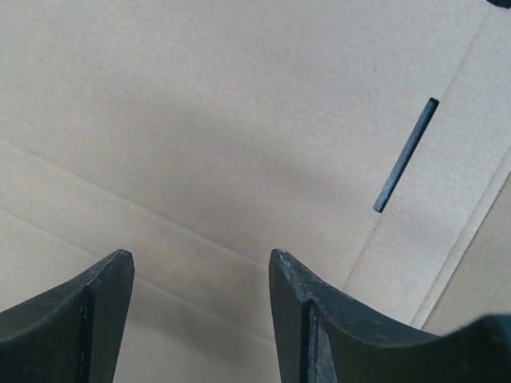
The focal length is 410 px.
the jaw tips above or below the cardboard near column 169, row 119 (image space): Below
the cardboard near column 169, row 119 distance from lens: 175 mm
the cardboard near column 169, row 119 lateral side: Left
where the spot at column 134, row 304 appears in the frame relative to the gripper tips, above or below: Below
